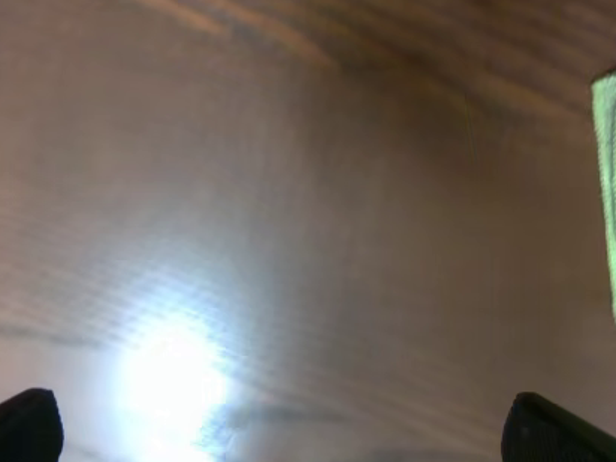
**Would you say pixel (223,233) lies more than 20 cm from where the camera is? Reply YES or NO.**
YES

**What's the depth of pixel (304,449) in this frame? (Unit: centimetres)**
Somewhere near 27.8 cm.

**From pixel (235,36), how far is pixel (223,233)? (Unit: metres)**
About 0.102 m.

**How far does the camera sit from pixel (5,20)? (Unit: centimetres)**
Pixel (5,20) sits about 24.0 cm away.

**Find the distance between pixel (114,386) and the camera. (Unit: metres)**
I'd say 0.268 m.

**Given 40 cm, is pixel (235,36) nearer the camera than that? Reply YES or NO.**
YES

